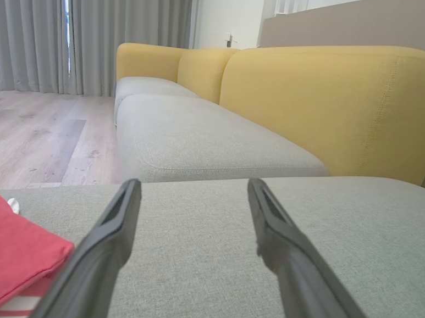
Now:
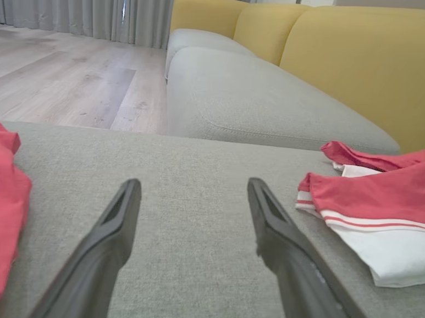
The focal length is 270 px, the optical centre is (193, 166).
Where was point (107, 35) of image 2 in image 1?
[54, 88]
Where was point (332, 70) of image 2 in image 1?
[261, 103]
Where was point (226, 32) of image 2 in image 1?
[169, 77]
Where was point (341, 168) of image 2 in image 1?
hidden
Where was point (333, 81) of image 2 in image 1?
[264, 112]
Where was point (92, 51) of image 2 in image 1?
[40, 106]
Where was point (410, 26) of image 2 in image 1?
[313, 61]
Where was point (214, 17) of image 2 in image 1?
[156, 64]
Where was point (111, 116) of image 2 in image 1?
[62, 169]
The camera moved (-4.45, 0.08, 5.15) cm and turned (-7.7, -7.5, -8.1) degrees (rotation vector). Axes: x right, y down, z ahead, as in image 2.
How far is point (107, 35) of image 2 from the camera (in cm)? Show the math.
Match in image 1: (54, 88)
Lens distortion: small
With the camera's turn undone = (54, 88) rotated by (7.7, 7.5, 8.1) degrees = (105, 36)
Shift in x = 105 - 107 = -2 px, too small to triangulate
Depth by eye ≈ 323.3 cm
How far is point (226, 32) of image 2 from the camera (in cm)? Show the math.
Match in image 1: (169, 77)
Lens distortion: small
With the camera's turn undone = (169, 77) rotated by (7.7, 7.5, 8.1) degrees = (220, 35)
Shift in x = 220 - 226 = -6 px, too small to triangulate
Depth by eye ≈ 250.5 cm
